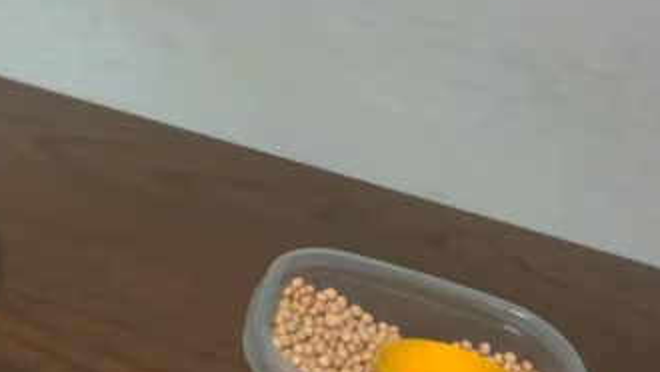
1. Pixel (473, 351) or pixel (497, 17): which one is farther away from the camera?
Pixel (497, 17)
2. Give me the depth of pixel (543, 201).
642 mm
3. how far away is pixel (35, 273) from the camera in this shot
373 mm
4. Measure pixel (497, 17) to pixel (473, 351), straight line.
330 mm
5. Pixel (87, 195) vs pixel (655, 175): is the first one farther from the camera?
No
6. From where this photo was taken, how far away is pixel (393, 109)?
611 mm
